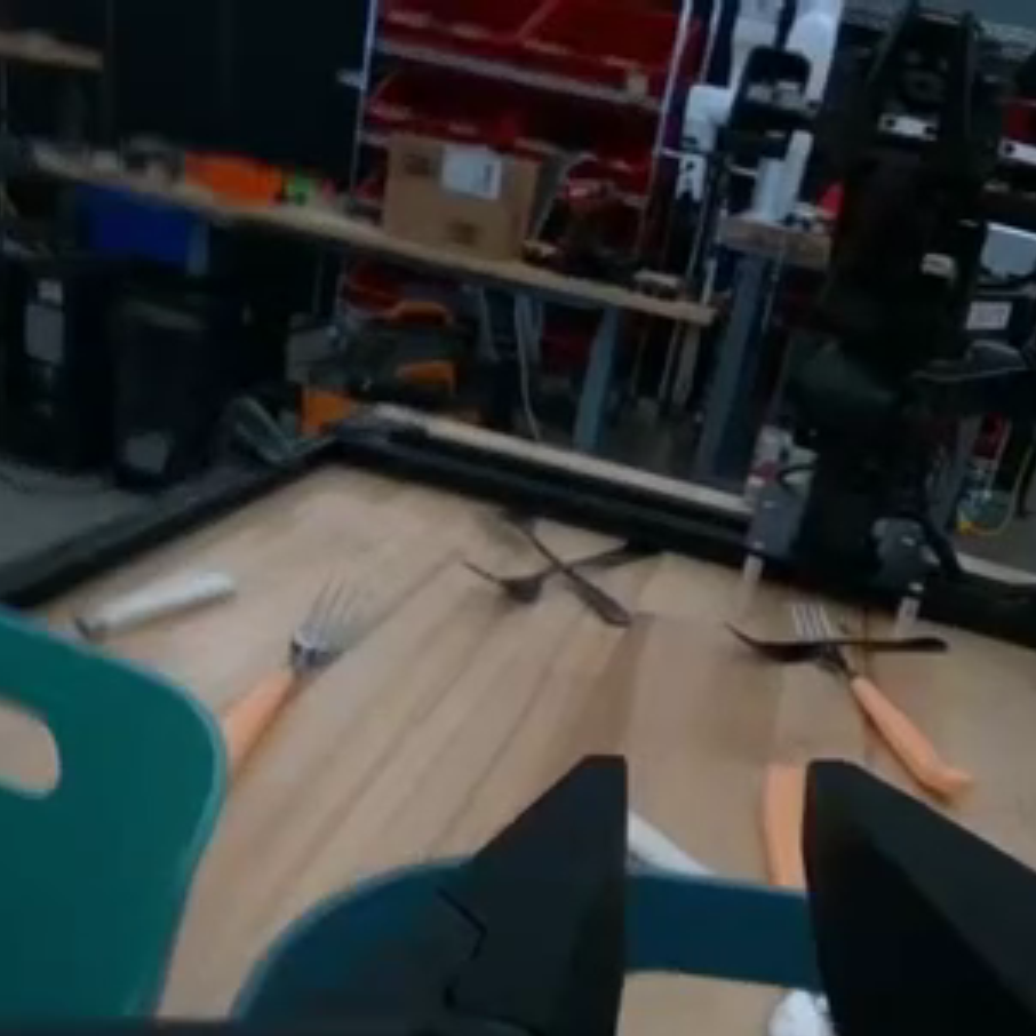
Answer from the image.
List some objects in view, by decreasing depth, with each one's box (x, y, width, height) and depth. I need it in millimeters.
blue plastic bin: [79, 185, 127, 86], 3151 mm
wooden workbench: [34, 148, 680, 178], 2795 mm
cardboard box: [381, 134, 158, 127], 2756 mm
silver fork: [220, 580, 150, 192], 567 mm
white handled utensil: [75, 573, 162, 68], 543 mm

